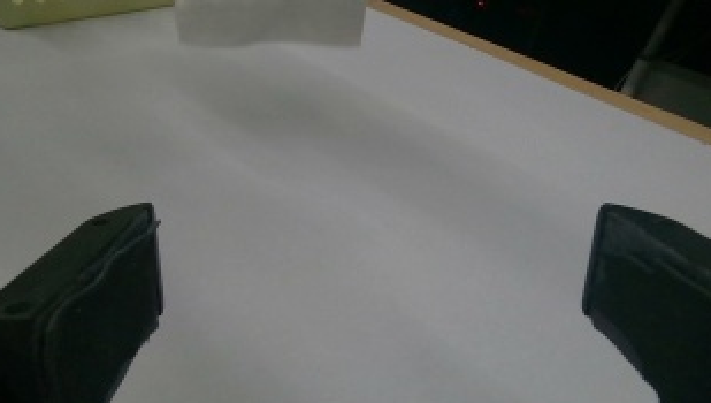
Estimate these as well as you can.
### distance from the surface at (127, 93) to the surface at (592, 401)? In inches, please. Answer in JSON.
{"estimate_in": 11}

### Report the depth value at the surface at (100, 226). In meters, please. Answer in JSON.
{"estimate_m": 0.08}

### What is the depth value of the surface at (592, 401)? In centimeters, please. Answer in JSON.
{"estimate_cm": 18}

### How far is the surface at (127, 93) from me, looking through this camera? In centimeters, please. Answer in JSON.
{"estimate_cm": 29}

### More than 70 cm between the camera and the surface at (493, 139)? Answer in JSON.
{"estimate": false}

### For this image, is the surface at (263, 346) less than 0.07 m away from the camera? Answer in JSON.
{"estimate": false}

